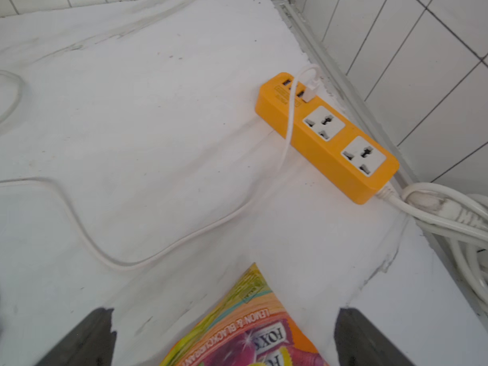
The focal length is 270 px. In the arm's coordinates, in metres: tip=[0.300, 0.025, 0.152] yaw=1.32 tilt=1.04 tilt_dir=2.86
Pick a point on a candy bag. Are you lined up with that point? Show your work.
Candy bag: at (251, 353)
Spot straight below the gripper: (220, 338)
Error right in the image ~ 0.021 m
Error up in the image ~ -0.008 m
Image right, in the arm's axes = (cos(yaw), sin(yaw)) = (cos(1.32), sin(1.32)) = (0.248, 0.969)
Image up, in the arm's axes = (-sin(yaw), cos(yaw)) = (-0.969, 0.248)
Move = error right * image right + error up * image up = 0.021 * (0.248, 0.969) + (-0.008) * (-0.969, 0.248) = (0.013, 0.018) m
New position = tip + move = (0.300, 0.025) + (0.013, 0.018) = (0.313, 0.043) m
Distance to move = sqrt(0.013**2 + 0.018**2) = 0.022 m
Lined up (within 0.02 m)? 0.022 >= 0.02, so no
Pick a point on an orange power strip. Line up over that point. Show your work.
Orange power strip: at (326, 137)
Spot straight below the gripper: (220, 338)
Error right in the image ~ 0.105 m
Error up in the image ~ 0.164 m
Image right, in the arm's axes = (cos(yaw), sin(yaw)) = (cos(1.32), sin(1.32)) = (0.248, 0.969)
Image up, in the arm's axes = (-sin(yaw), cos(yaw)) = (-0.969, 0.248)
Move = error right * image right + error up * image up = 0.105 * (0.248, 0.969) + 0.164 * (-0.969, 0.248) = (-0.133, 0.142) m
New position = tip + move = (0.300, 0.025) + (-0.133, 0.142) = (0.167, 0.167) m
Distance to move = sqrt((-0.133)**2 + 0.142**2) = 0.195 m
Already lined up (within 0.02 m)? 0.195 >= 0.02, so no
